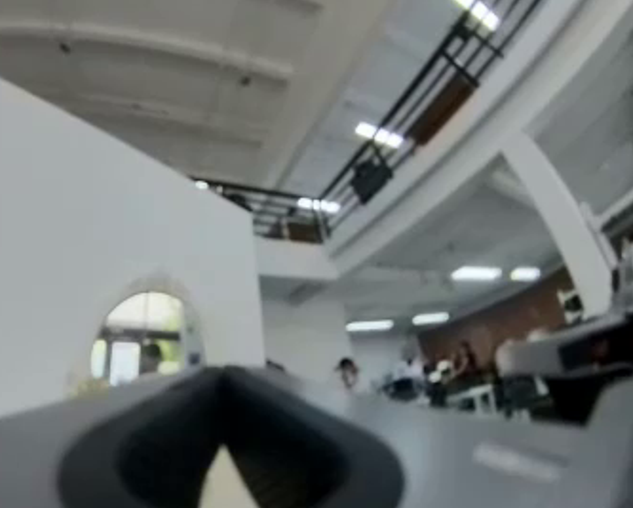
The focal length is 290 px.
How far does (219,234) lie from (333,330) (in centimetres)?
384.9

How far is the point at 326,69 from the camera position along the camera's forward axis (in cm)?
398.9

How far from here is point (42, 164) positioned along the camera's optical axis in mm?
909

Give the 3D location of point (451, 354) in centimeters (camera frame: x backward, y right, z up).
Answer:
(-686.7, 325.3, -234.4)

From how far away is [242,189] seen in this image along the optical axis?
3594 millimetres

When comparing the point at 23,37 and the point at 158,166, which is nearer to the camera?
the point at 158,166

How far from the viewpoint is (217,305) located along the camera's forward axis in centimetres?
114.9

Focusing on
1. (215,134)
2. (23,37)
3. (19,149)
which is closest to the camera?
(19,149)

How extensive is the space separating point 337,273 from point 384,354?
11.493ft

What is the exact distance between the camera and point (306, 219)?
160.92 inches

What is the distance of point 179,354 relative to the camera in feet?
3.216

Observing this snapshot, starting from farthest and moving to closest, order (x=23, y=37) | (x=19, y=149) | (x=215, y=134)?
(x=215, y=134)
(x=23, y=37)
(x=19, y=149)

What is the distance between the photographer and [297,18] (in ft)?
12.557

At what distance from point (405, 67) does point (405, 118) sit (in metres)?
2.131

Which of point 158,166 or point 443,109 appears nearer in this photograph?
point 158,166

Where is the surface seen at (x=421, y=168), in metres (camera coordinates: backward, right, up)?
(-2.648, 0.978, 0.753)

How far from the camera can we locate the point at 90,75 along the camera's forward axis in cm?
320.1

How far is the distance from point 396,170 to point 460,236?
151.7 cm

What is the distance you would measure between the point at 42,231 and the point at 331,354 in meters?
4.352

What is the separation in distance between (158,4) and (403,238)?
4.658 m

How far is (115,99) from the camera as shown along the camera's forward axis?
12.299 feet

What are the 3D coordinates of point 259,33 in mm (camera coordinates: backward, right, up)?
(-3862, -687, 3576)

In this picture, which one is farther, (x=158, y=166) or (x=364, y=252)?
(x=364, y=252)
